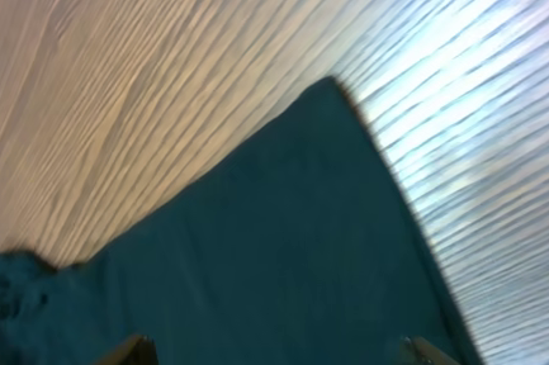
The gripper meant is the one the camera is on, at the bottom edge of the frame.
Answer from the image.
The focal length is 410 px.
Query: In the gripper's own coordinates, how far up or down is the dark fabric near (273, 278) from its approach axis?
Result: down: 8.9 centimetres
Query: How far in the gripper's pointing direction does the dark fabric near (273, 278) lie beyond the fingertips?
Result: 16.2 centimetres
